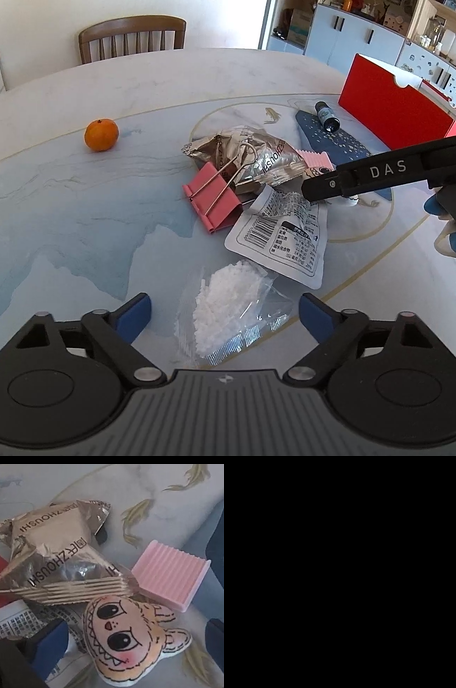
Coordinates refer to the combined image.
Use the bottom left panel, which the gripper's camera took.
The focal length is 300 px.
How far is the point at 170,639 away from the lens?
15.1 centimetres

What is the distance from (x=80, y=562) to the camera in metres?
0.179

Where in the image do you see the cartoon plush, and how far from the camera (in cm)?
(135, 639), 13.5 cm

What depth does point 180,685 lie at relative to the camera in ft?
0.521

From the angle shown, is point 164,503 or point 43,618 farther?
point 164,503

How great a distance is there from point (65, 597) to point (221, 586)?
0.328 feet

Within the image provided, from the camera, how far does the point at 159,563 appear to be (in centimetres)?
19.8

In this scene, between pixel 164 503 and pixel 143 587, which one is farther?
pixel 164 503

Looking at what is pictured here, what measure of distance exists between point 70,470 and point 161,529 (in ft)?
0.407

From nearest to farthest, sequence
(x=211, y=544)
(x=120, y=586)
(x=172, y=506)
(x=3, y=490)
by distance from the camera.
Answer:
(x=120, y=586) < (x=211, y=544) < (x=172, y=506) < (x=3, y=490)

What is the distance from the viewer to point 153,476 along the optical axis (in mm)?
257

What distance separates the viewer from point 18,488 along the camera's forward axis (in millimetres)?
290

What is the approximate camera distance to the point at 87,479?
0.274 metres

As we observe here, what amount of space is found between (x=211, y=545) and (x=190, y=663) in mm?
87

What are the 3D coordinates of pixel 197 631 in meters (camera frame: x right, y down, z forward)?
(0.051, 0.034, 0.174)

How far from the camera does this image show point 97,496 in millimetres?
257

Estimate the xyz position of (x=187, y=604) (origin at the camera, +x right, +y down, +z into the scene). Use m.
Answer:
(0.046, 0.018, 0.179)

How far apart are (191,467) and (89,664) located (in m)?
0.193
